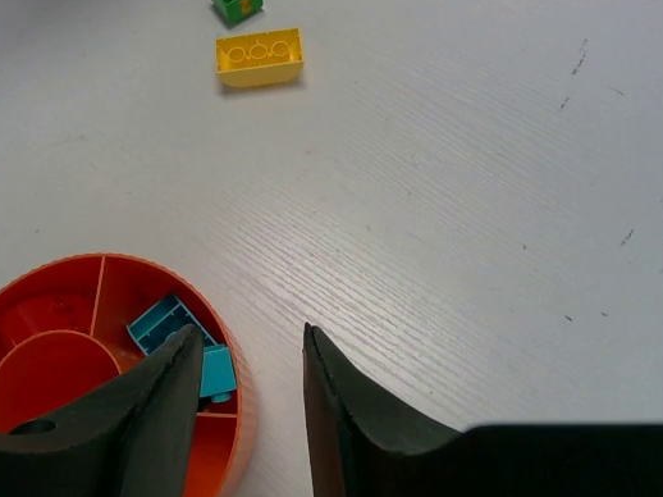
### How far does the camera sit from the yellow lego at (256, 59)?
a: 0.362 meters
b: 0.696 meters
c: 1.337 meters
a

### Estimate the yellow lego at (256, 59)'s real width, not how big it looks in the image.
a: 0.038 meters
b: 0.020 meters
a

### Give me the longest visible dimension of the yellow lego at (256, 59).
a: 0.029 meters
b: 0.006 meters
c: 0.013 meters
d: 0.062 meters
d

